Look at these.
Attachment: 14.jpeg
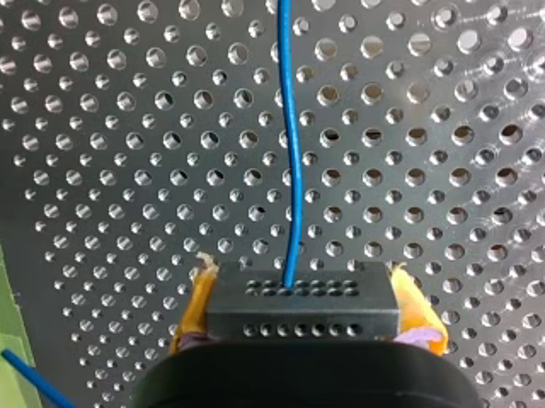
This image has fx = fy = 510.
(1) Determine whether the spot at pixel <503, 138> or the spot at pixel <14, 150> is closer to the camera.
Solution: spot at pixel <503, 138>
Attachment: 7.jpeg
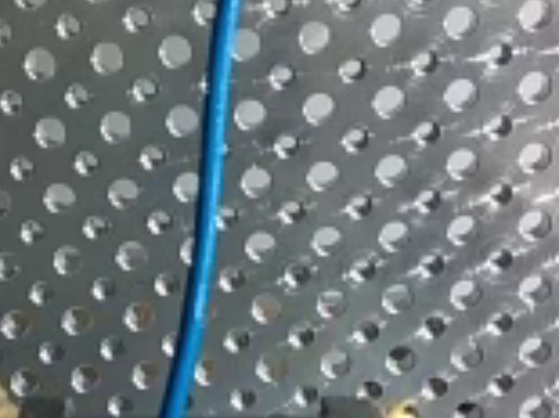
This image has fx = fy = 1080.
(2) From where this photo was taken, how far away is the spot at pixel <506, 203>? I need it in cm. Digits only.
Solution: 32.7
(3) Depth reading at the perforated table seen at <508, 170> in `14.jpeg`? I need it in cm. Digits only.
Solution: 23.5
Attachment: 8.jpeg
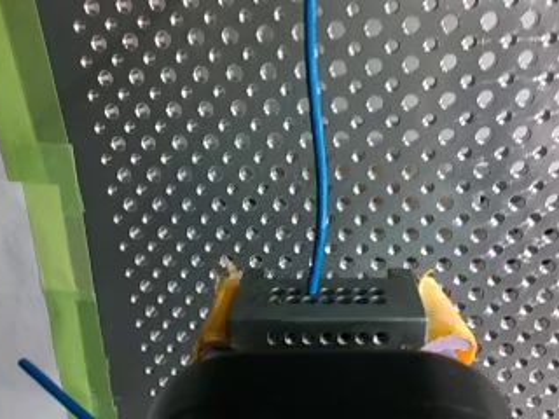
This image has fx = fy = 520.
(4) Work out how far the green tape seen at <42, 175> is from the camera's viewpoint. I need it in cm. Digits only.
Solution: 35.8
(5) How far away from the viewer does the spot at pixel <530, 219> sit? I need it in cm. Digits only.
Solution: 29.6
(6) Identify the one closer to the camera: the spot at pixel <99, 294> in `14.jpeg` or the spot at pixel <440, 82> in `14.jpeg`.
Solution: spot at pixel <440, 82> in `14.jpeg`
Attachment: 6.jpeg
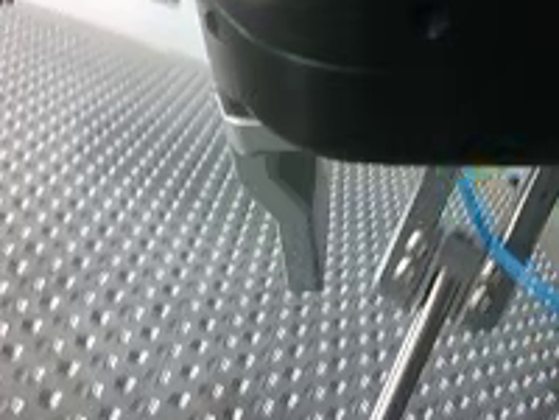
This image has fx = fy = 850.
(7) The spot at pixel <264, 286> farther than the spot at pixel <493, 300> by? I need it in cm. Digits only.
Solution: 23.0
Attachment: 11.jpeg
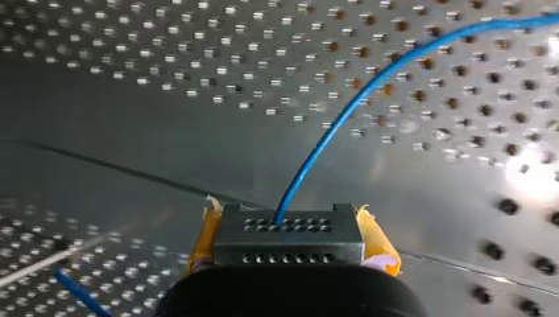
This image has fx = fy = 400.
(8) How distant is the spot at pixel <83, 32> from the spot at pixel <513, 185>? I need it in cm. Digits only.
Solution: 31.6
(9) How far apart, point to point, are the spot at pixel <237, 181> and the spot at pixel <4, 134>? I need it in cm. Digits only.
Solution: 20.4
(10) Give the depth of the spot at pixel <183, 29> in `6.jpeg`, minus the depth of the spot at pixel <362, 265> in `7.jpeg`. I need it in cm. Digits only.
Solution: 95.4
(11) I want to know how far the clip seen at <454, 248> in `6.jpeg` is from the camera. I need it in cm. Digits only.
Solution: 19.2
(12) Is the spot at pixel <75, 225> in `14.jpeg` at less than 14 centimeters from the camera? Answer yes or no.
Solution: no
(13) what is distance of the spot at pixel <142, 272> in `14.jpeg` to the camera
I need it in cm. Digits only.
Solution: 30.1
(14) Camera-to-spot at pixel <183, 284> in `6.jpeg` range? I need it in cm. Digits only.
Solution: 40.1
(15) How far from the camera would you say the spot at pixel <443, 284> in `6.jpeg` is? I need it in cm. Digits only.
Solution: 19.6
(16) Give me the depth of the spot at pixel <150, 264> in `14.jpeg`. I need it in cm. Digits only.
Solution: 29.7
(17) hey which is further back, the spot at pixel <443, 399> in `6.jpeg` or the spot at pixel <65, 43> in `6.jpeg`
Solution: spot at pixel <65, 43> in `6.jpeg`
